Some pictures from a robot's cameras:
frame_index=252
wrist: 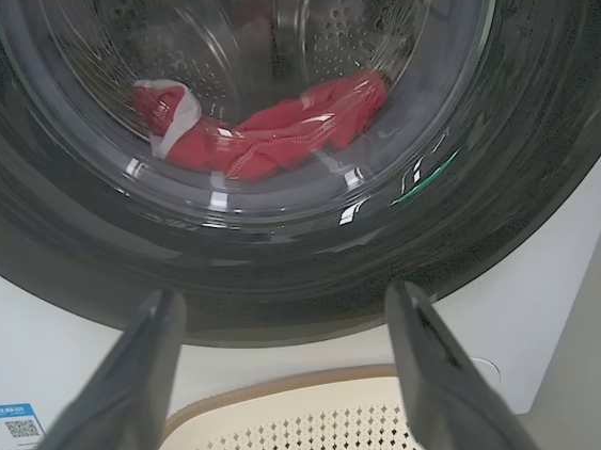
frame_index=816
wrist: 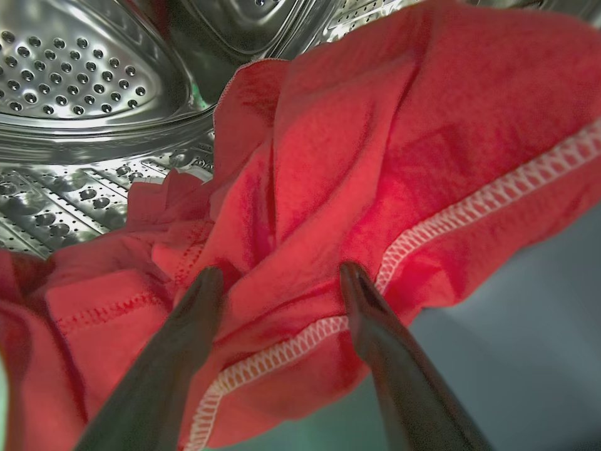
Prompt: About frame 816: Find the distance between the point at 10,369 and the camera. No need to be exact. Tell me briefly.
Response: The camera is 8 cm from the point at 10,369.

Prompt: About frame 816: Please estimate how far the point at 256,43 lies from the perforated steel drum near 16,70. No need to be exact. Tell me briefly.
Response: 21 cm

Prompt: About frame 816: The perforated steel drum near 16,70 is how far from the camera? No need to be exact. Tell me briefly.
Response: Approximately 24 cm.

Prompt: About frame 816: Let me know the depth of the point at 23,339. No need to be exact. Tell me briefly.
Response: Depth: 9 cm.

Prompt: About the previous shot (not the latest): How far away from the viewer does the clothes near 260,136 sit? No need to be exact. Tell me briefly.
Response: Depth: 44 cm.

